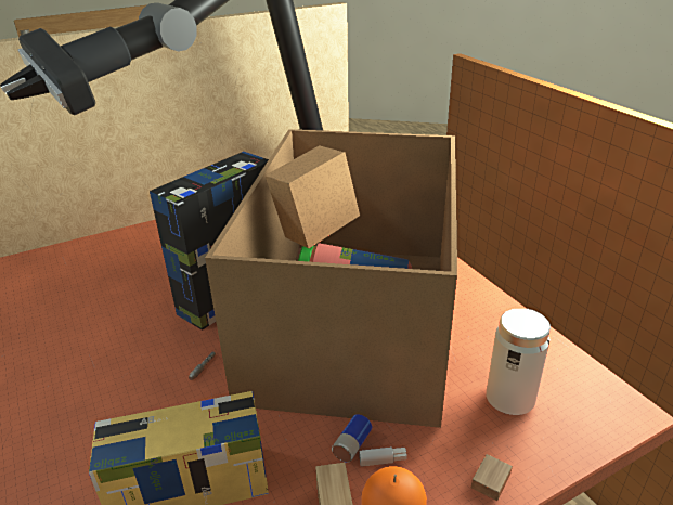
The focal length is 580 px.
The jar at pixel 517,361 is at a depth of 25.6 in.
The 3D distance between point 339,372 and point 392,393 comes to 2.6 in.
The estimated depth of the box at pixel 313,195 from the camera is 29.5 in.
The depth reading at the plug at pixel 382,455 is 25.2 in.
